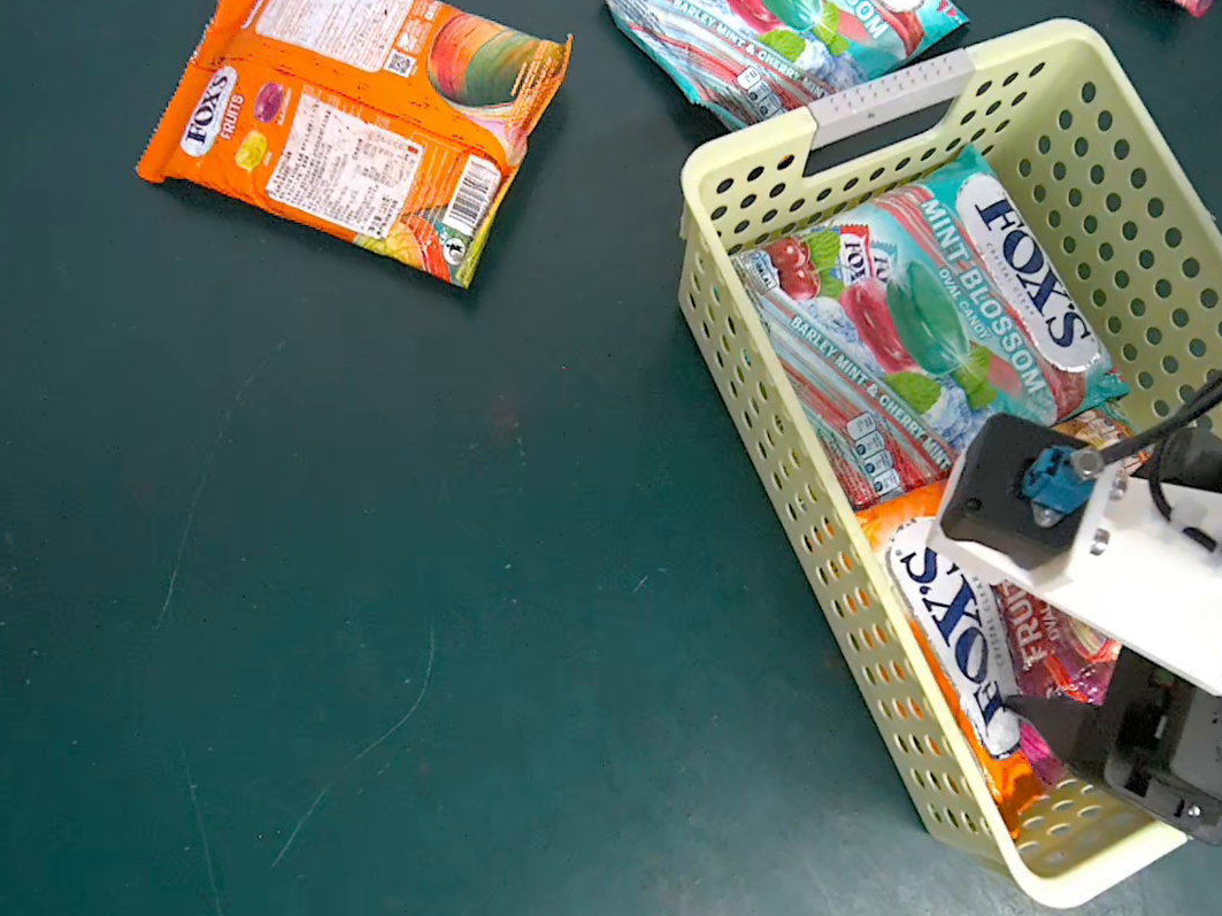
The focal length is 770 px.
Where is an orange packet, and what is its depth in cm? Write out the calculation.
Position in the image: (355, 107)
Edges: (196, 50), (517, 167)
Span in the image = sqrt((517 - 196)^2 + (167 - 50)^2) = 342 px
Actual span ≈ 16.3 cm
Depth = focal length * actual span / span in the image = 770 * 16.3 / 342 = 36.7 cm
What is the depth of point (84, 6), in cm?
37.4
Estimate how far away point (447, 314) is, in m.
0.361
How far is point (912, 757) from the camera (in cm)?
31.6
